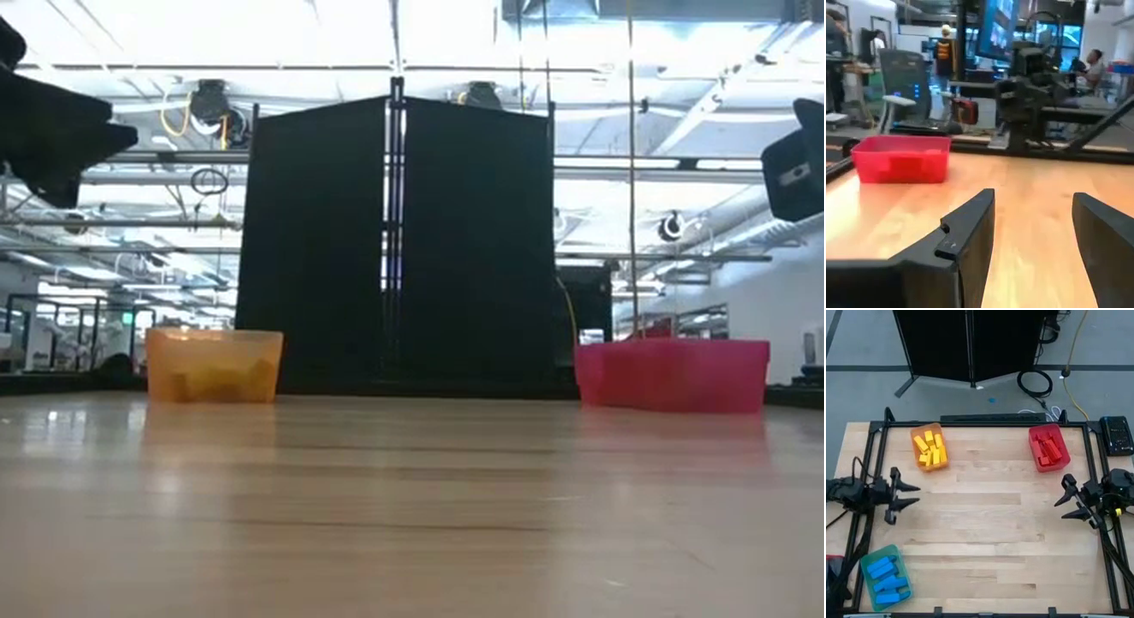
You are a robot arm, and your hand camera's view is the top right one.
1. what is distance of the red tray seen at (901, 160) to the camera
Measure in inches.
23.8 inches.
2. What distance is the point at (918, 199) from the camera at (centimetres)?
56.1 centimetres.
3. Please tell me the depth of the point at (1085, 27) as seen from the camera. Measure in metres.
3.877 metres.
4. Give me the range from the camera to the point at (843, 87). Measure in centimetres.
414.6 centimetres.
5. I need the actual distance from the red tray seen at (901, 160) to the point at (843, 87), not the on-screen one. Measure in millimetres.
4059 millimetres.
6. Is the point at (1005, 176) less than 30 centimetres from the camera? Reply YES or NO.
NO.
